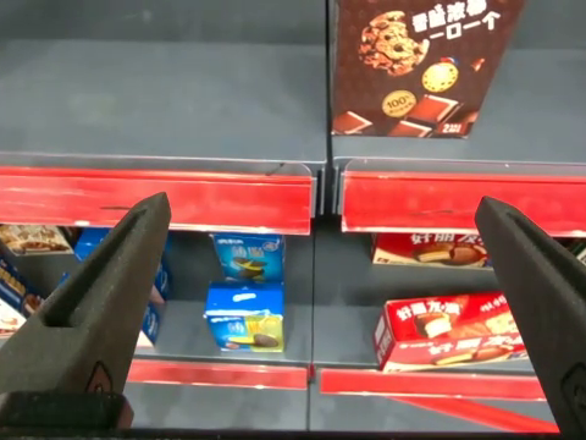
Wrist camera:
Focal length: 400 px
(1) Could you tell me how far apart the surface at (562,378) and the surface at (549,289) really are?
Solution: 0.7 in.
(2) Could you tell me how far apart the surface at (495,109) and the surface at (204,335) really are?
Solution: 20.2 in.
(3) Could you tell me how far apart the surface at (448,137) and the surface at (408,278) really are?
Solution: 17.8 in.
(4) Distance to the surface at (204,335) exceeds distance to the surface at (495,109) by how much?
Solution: 13.2 in.
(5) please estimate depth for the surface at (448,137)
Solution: 10.5 in.
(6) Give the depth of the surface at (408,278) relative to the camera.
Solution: 26.8 in.
